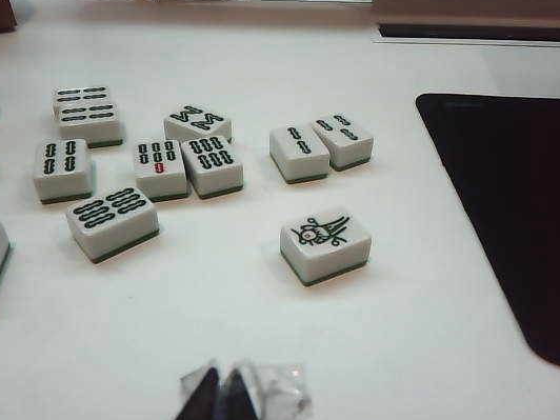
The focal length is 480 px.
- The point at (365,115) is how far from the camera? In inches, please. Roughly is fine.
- 17in.
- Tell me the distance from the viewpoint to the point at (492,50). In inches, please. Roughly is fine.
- 22in.
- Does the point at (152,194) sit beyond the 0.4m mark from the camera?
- No.
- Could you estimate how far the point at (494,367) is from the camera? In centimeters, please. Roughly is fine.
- 23cm.
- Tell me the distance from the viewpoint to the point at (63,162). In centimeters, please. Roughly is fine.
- 31cm.
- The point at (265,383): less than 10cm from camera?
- No.
